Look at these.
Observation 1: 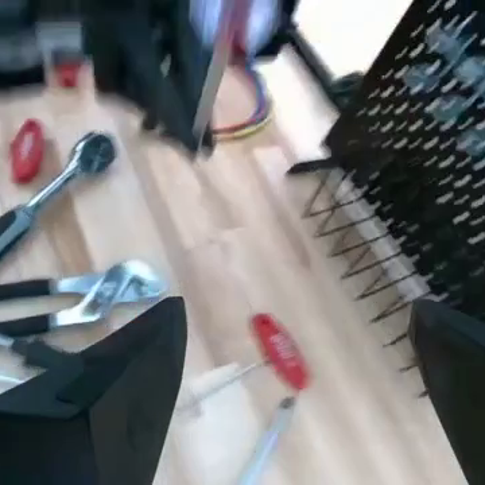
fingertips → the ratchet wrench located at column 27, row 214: 330 mm
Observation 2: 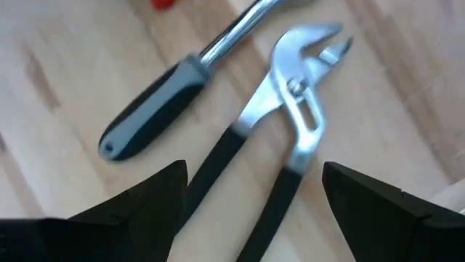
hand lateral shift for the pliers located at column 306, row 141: right: 34 mm
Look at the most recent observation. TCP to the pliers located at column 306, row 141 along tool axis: 39 mm
